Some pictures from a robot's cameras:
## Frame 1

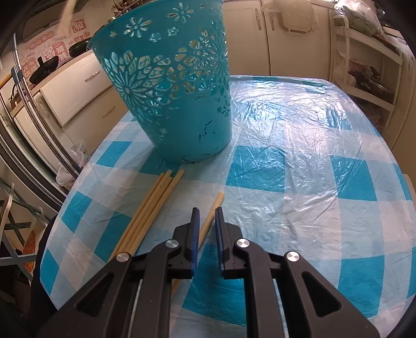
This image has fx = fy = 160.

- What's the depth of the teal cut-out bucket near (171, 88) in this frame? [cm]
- 10.4 centimetres
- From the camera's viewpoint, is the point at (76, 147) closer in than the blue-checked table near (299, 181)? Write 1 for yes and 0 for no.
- 0
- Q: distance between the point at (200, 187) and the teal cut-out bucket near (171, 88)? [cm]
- 9.2 centimetres
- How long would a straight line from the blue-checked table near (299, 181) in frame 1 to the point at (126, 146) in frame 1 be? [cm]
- 24.1 centimetres
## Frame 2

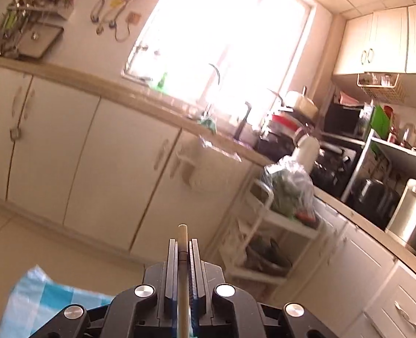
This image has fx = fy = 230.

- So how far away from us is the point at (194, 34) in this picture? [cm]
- 138.2 centimetres
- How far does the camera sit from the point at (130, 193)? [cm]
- 94.8 centimetres
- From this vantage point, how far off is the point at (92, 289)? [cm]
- 76.5 centimetres
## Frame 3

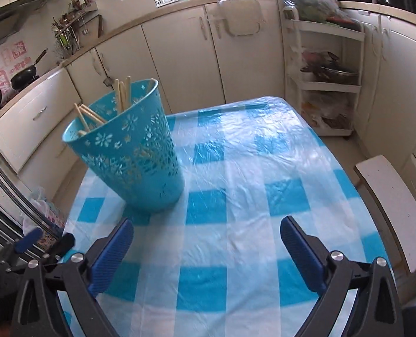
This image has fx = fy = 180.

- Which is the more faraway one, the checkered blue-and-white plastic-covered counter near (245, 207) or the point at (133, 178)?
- the checkered blue-and-white plastic-covered counter near (245, 207)
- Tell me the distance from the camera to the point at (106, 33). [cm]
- 74.0 centimetres
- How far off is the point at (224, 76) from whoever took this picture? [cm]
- 92.5 centimetres
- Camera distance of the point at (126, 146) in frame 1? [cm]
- 23.0 centimetres
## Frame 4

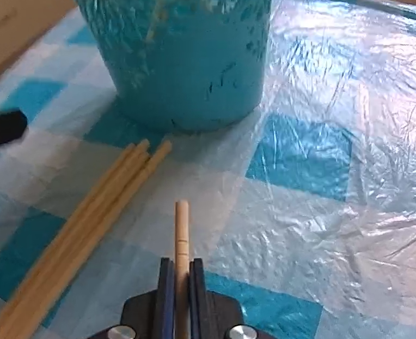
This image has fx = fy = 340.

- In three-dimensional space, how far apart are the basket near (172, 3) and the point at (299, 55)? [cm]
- 14.7 centimetres
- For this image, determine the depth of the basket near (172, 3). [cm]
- 13.3 centimetres
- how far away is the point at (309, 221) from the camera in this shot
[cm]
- 15.6 centimetres
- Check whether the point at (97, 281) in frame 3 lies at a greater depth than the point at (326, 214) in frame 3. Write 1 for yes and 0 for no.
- 0
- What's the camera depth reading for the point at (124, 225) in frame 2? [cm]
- 98.2 centimetres
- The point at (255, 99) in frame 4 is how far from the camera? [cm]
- 20.8 centimetres
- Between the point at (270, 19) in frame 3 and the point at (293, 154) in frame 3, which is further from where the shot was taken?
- the point at (270, 19) in frame 3
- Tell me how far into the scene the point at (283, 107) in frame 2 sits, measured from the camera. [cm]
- 140.4 centimetres
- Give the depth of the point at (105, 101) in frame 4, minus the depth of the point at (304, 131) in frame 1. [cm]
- 6.4 centimetres
